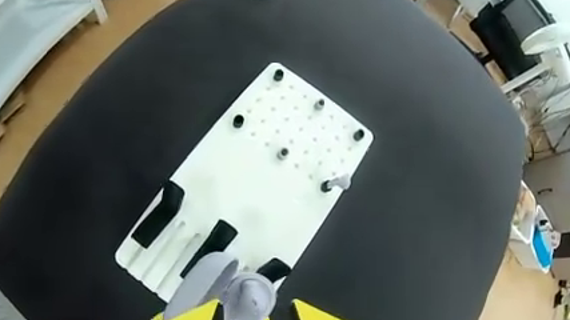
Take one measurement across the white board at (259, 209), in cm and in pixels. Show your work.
Real span: about 15.8 cm
Opposite edges: (190, 154), (306, 246)
Span in pixels = sqrt((306 - 190)^2 + (246 - 154)^2) = 148 px
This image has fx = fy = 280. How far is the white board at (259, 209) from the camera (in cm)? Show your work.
Distance from the camera = focal length * real span / span in pixels = 280 * 15.8 / 148 = 29.9 cm
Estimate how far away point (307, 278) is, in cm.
29.8
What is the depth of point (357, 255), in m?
0.31
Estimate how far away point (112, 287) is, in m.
0.27
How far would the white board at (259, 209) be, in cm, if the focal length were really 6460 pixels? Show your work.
Distance from the camera = focal length * real span / span in pixels = 6460 * 15.8 / 148 = 689.6 cm
